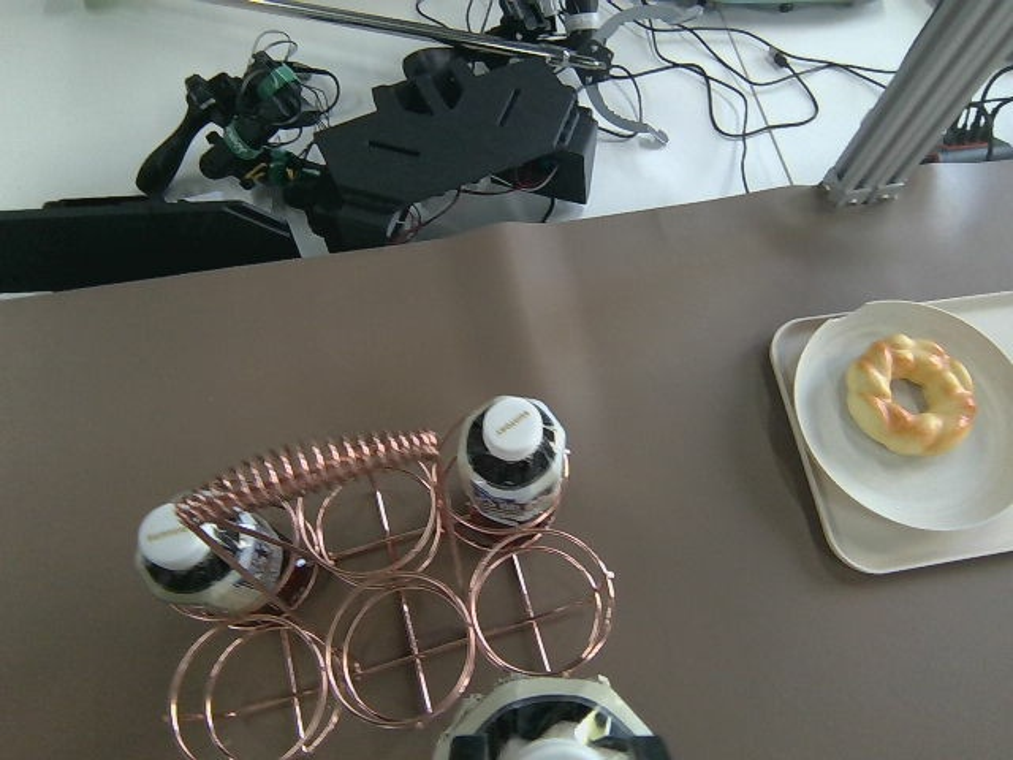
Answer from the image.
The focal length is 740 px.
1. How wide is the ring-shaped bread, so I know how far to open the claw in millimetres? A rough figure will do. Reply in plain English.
The width of the ring-shaped bread is 100 millimeters.
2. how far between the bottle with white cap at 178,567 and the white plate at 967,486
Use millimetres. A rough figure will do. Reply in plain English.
Taking depth into account, the bottle with white cap at 178,567 and the white plate at 967,486 are 585 millimeters apart.
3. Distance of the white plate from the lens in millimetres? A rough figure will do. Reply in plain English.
The white plate is at a depth of 594 millimeters.
